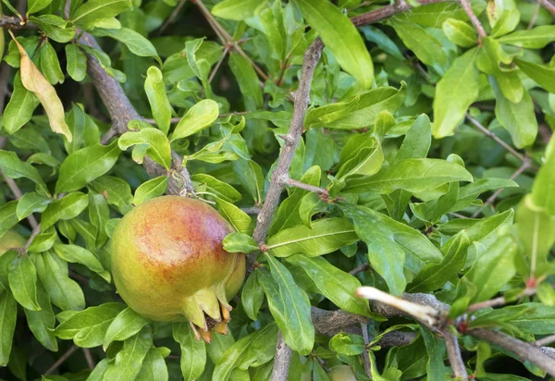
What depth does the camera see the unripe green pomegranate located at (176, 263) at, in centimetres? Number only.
51.7

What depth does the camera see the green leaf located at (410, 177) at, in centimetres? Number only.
52.9

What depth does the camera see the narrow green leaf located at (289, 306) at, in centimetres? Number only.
54.0

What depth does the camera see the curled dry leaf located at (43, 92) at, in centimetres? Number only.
59.8

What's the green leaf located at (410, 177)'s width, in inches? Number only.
0.7

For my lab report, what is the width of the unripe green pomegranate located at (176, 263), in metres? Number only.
0.069

